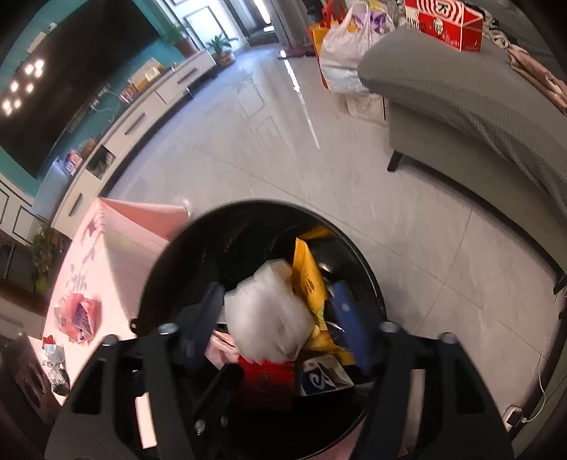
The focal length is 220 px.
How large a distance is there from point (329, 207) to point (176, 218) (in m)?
0.53

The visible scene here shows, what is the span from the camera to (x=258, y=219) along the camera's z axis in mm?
201

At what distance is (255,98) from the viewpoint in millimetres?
1111

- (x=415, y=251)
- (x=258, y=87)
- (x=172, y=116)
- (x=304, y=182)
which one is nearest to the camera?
(x=415, y=251)

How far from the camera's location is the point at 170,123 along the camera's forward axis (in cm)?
143.9

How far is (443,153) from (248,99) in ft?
3.67

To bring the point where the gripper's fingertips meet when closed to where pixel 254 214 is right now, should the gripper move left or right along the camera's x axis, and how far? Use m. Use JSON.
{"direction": "left", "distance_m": 0.025}

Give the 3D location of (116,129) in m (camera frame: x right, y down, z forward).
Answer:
(-1.285, -0.788, 1.199)

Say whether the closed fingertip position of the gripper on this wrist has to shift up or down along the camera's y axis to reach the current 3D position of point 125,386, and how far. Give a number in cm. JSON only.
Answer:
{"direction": "down", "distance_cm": 2.3}

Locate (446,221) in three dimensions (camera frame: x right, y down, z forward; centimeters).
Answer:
(46.3, -2.5, 48.4)

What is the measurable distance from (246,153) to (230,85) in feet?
3.14

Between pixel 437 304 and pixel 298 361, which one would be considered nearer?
pixel 298 361

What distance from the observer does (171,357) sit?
6.1cm

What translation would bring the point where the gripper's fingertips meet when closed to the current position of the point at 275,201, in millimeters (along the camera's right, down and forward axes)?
(-6, -60, 44)

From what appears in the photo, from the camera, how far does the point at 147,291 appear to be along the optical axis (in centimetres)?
18.3

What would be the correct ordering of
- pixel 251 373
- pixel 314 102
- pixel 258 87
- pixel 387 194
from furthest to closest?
pixel 258 87
pixel 314 102
pixel 387 194
pixel 251 373

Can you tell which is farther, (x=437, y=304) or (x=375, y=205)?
(x=375, y=205)

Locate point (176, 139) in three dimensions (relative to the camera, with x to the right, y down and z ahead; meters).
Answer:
(-0.700, -0.605, 1.244)

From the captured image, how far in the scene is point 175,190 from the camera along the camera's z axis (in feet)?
3.14

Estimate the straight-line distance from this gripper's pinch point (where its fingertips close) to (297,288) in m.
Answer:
0.08

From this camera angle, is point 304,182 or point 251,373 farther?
point 304,182

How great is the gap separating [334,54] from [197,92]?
1567 mm

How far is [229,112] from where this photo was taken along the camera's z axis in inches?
44.60

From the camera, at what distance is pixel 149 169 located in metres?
1.21

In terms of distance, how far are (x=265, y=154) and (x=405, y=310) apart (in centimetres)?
72.7

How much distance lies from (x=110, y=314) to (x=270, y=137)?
86.1 cm

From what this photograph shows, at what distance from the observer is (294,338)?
160 millimetres
